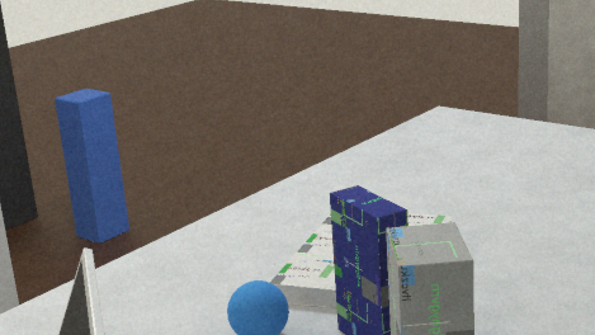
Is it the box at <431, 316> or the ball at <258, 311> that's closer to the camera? the box
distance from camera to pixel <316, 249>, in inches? about 50.9 in
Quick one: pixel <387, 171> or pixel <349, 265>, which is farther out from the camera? pixel <387, 171>
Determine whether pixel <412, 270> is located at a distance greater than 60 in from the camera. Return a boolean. false
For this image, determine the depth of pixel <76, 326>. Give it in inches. about 34.4 in
